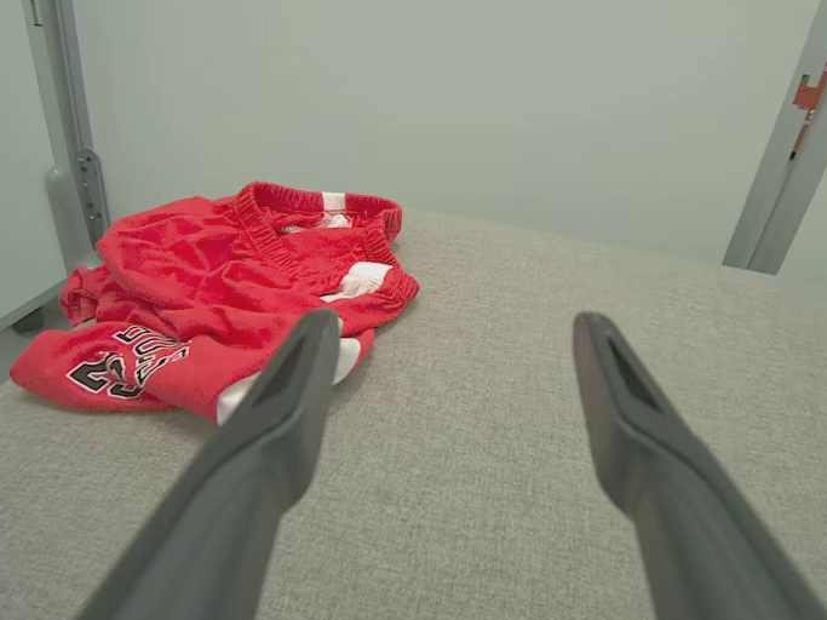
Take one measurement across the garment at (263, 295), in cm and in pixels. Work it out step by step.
Real size ≈ 19.5 cm
Edge pixels: (26, 350), (397, 265)
Size in the image = √((397 − 26)² + (350 − 265)²) = 381 px
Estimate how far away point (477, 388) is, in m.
0.308
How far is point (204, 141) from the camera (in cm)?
87.9
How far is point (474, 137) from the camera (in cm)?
79.2
